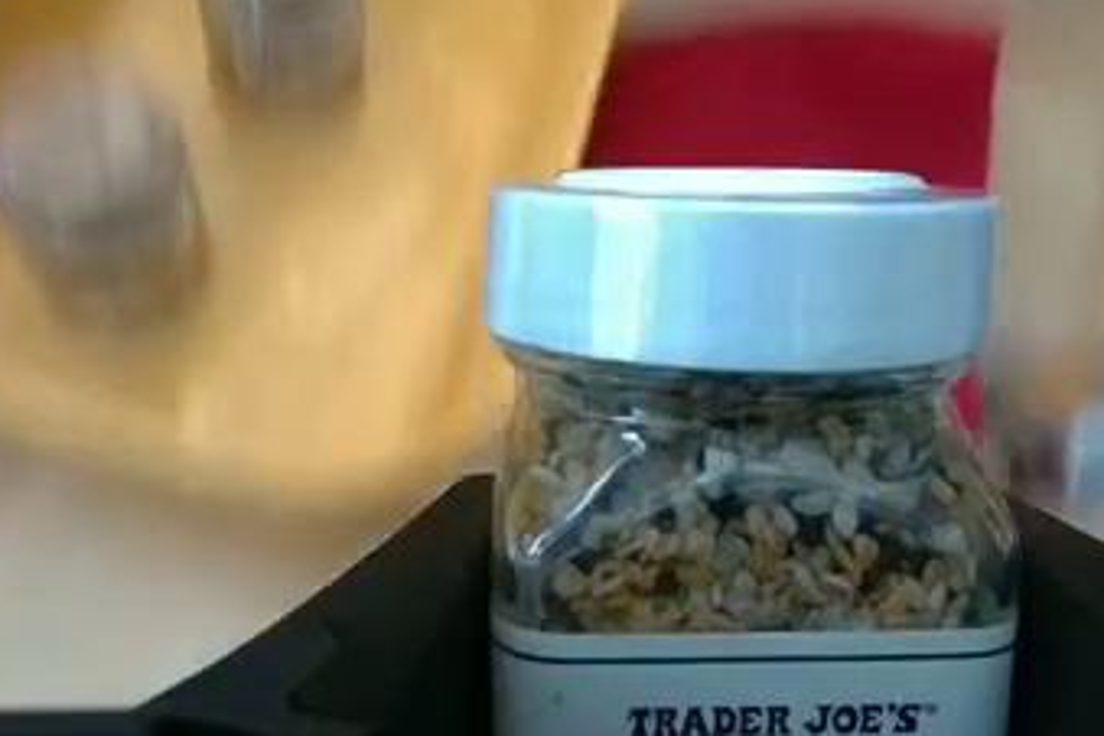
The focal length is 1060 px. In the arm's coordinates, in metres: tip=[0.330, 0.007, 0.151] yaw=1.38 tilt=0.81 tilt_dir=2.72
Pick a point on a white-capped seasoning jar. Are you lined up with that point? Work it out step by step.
White-capped seasoning jar: at (747, 535)
Where the gripper would land if it went straight down: (700, 533)
Offset right in the image ≈ -0.008 m (measured in the arm's xy plane; from this camera angle, the point appears right of the landing spot)
Offset up in the image ≈ -0.009 m
Image right, in the arm's axes = (cos(yaw), sin(yaw)) = (cos(1.38), sin(1.38)) = (0.190, 0.982)
Image up, in the arm's axes = (-sin(yaw), cos(yaw)) = (-0.982, 0.190)
Move = offset right × image right + offset up × image up = -0.008 × (0.190, 0.982) + (-0.009) × (-0.982, 0.190) = (0.007, -0.010) m
Target = tip + move = (0.330, 0.007) + (0.007, -0.010) = (0.337, -0.003) m
Length of the move = √(0.007² + (-0.010)²) = 0.012 m
Lined up (within 0.02 m)? 0.012 < 0.02, so yes
